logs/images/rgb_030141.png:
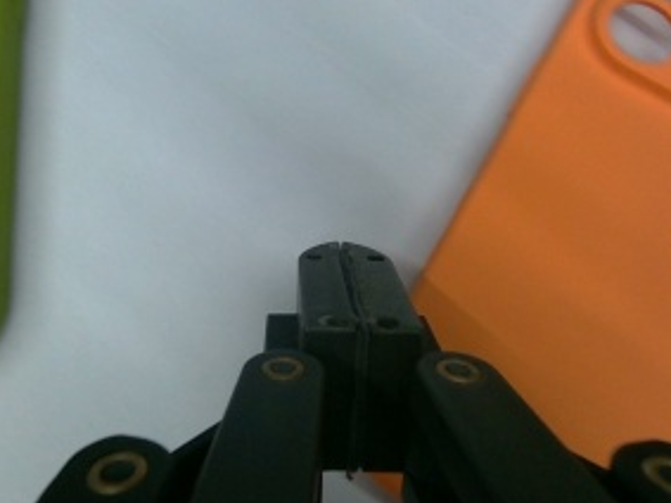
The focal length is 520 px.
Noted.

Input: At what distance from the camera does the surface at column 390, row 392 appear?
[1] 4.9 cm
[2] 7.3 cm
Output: 2
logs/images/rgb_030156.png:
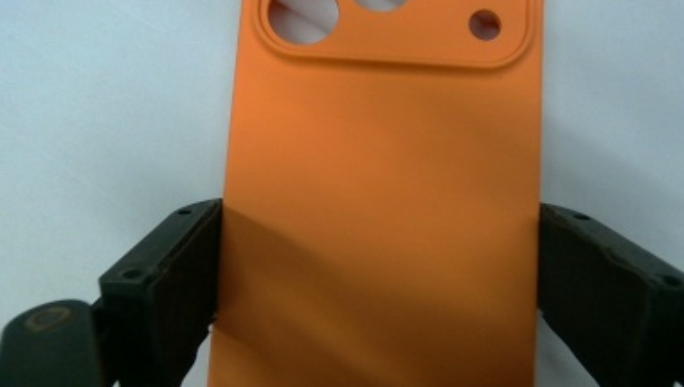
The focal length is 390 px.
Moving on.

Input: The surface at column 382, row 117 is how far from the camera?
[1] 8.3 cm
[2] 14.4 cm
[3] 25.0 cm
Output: 1
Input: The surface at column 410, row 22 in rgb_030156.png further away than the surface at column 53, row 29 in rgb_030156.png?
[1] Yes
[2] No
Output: 2
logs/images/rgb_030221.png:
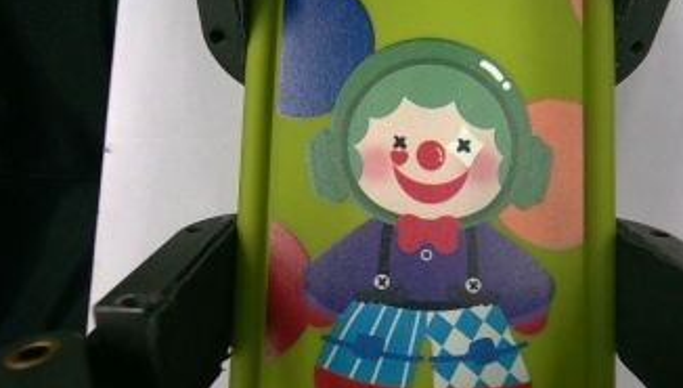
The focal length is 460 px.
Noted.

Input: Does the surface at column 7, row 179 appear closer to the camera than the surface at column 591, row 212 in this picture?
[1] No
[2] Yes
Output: 1
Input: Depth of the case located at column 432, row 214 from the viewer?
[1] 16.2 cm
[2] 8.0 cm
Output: 2
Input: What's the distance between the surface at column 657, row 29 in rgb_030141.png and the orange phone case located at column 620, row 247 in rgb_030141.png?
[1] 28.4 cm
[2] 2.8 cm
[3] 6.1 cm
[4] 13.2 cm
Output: 3
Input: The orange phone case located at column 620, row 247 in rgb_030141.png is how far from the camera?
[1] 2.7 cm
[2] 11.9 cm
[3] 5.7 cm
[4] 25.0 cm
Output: 2
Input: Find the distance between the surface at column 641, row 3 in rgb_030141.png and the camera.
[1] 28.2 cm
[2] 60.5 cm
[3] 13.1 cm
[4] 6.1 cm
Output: 3
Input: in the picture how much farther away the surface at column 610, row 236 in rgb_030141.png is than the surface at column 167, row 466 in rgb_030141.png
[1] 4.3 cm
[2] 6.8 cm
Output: 2
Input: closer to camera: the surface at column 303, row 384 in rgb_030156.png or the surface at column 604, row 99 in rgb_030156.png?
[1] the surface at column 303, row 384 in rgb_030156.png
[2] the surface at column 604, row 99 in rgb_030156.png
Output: 1
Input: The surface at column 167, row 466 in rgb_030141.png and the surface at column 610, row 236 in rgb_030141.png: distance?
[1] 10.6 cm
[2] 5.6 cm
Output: 1
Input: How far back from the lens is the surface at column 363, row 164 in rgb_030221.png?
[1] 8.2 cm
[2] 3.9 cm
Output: 1
